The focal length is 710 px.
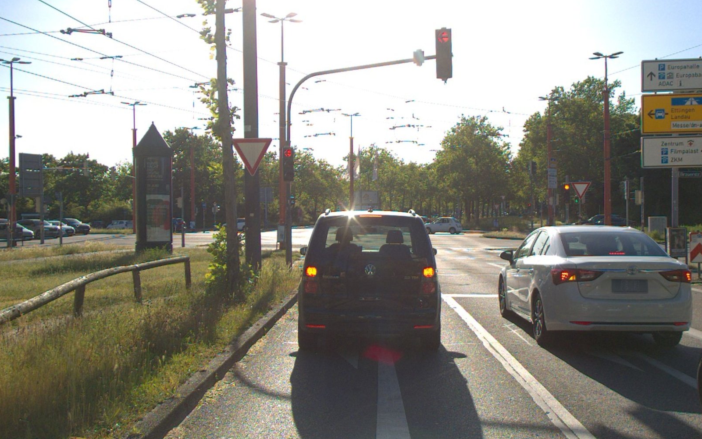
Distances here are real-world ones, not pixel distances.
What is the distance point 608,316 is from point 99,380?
5437 millimetres

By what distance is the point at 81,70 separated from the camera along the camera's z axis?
2425 cm

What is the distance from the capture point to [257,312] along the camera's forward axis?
10474 millimetres

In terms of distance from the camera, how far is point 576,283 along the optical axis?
8175mm

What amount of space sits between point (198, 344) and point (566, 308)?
13.8ft

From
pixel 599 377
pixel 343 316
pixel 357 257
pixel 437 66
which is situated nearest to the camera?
pixel 599 377

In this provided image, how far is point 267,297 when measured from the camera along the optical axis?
12.4 m

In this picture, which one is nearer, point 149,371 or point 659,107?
point 149,371

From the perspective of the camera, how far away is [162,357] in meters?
7.08

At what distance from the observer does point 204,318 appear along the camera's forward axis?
898 centimetres

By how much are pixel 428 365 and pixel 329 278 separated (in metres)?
1.43

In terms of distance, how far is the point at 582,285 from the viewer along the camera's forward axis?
8.17 metres

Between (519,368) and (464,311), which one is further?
(464,311)

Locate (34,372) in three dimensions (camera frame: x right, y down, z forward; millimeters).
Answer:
(-2394, 1105, 5462)

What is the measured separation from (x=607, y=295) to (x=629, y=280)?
29cm

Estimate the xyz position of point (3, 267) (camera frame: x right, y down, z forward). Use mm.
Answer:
(-9683, 1278, 20107)

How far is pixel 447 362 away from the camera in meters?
7.76

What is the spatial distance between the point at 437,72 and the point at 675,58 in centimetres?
994

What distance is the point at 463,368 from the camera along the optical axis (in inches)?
291

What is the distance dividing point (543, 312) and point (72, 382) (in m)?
5.79

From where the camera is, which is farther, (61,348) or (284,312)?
(284,312)

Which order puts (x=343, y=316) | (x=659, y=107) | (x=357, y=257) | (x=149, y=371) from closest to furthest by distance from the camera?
(x=149, y=371) < (x=343, y=316) < (x=357, y=257) < (x=659, y=107)

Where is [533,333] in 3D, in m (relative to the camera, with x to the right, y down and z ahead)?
(2.52, 1.50, 9.72)
